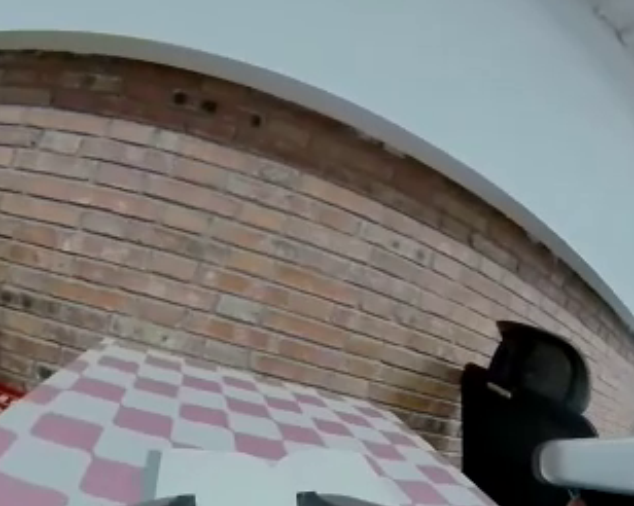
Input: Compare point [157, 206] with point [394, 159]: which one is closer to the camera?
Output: Point [157, 206]
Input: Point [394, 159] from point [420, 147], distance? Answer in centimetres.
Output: Approx. 10 centimeters
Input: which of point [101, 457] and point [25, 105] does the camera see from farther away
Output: Point [25, 105]
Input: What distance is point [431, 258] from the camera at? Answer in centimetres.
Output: Approx. 92 centimeters
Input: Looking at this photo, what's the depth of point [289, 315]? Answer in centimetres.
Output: Approx. 78 centimeters
